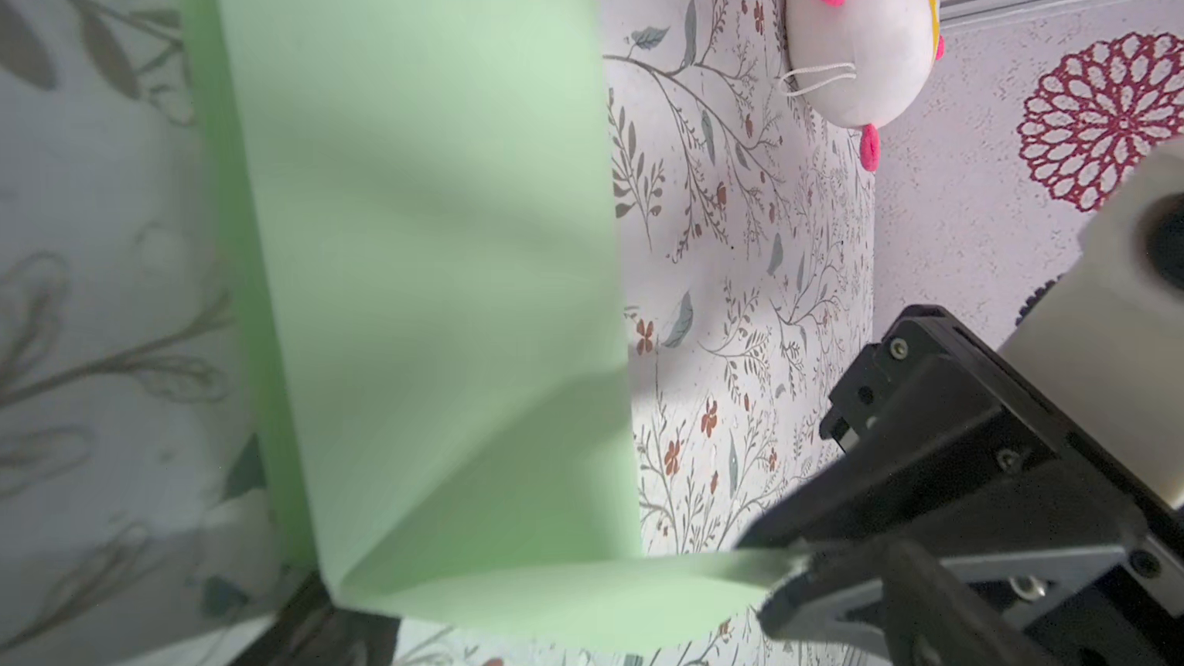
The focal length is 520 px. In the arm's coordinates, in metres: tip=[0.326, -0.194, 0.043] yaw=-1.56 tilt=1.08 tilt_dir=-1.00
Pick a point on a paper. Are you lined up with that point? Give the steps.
Paper: at (428, 220)
Where the gripper would land if it went straight down: (475, 520)
Error right in the picture ≈ -0.015 m
Error up in the picture ≈ 0.061 m
Picture right, in the arm's axes = (cos(yaw), sin(yaw)) = (cos(-1.56), sin(-1.56)) = (0.011, -1.000)
Picture up, in the arm's axes = (-sin(yaw), cos(yaw)) = (1.000, 0.011)
Move = error right * picture right + error up * picture up = -0.015 * (0.011, -1.000) + 0.061 * (1.000, 0.011) = (0.061, 0.016) m
Goal = tip + move = (0.326, -0.194) + (0.061, 0.016) = (0.387, -0.178) m
Distance to move = sqrt(0.061^2 + 0.016^2) = 0.063 m
Lined up (within 0.02 m)? 0.063 >= 0.02, so no
